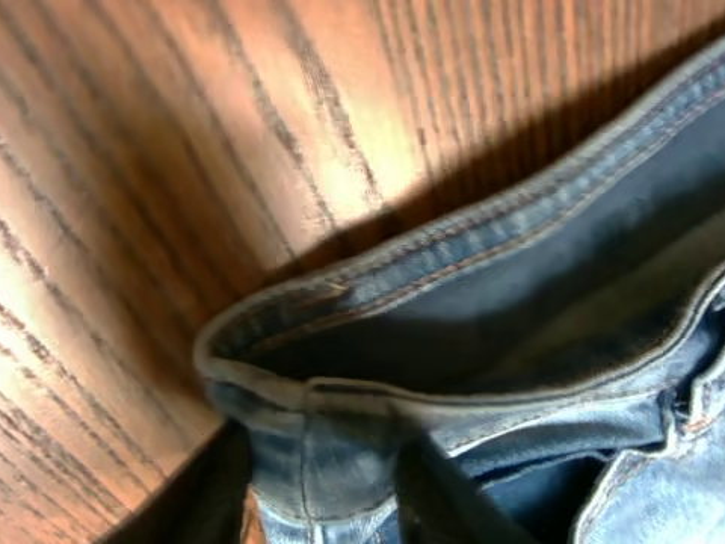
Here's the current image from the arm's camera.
### how far is it the waistband at pixel column 476, row 227 to the surface at column 126, row 402
I need it in inches. Digits only.
2.9

### Guess how far the waistband at pixel column 476, row 227 is from the lens. I need it in inches. Digits only.
3.6

### what is distance of the surface at column 210, row 120 to the camera
I need it in inches. Digits only.
3.0

### Compare the depth of the surface at column 239, row 53 and the surface at column 92, row 472. Which is farther?
surface at column 92, row 472

### From the camera, how far is the surface at column 139, row 141, in inches? Digits only.
2.8

### Any idea how far the surface at column 210, row 120 is from the surface at column 92, row 472, in inches? Digits only.
2.9

### Say whether the surface at column 313, row 408 is located less than 5 inches from the camera that shot this. (Y/N)
Y

### What distance separates the surface at column 126, row 402 from the camera, in inches? Digits only.
3.6

